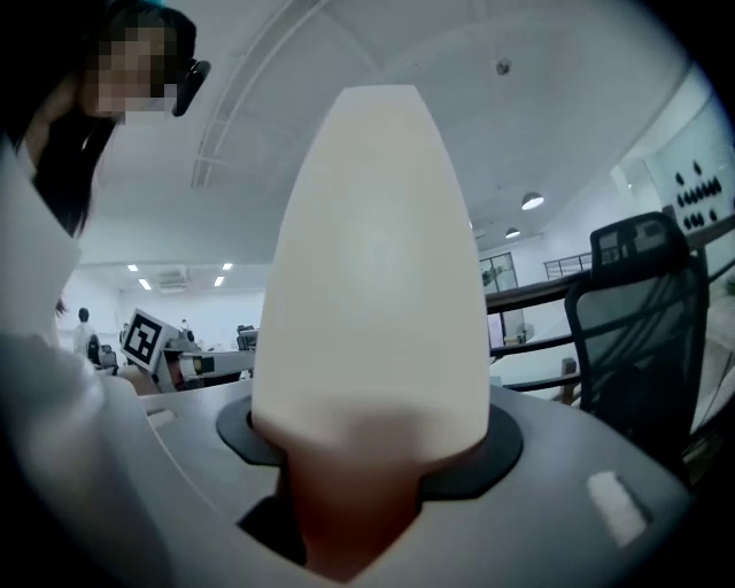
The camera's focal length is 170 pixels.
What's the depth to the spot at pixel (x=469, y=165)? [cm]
283.2

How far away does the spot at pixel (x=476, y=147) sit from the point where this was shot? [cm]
237.2

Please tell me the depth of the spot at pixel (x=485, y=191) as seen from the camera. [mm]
3480

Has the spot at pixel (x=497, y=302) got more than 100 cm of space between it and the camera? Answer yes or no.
no

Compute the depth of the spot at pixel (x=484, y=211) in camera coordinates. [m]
4.268

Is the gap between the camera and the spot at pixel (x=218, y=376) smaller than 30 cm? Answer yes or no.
yes

